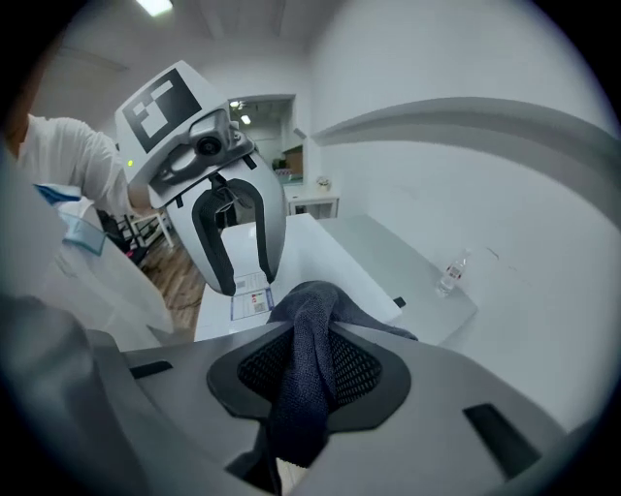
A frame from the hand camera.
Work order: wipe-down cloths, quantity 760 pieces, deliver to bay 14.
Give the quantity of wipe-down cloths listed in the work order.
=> 760 pieces
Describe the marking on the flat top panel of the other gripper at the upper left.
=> It has a black square marker with a white blocky pattern inside.
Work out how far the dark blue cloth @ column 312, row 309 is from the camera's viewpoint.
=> The depth is 4.1 inches.
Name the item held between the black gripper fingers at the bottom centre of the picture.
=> It is a dark blue piece of fabric.
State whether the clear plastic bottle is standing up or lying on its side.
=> The bottle is standing up, though it looks tilted in the view.
